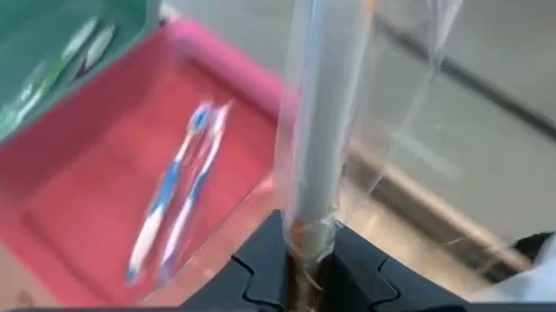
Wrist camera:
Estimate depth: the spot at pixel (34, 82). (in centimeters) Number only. 41
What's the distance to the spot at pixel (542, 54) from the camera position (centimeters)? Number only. 169
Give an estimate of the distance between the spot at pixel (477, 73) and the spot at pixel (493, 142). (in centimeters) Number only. 32
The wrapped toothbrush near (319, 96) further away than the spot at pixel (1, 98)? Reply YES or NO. NO
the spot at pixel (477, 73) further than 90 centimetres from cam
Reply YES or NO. YES
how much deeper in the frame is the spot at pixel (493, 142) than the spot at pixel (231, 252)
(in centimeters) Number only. 112
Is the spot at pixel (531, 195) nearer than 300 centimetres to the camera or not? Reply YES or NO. YES
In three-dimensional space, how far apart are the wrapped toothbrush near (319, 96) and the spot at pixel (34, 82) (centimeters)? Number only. 43
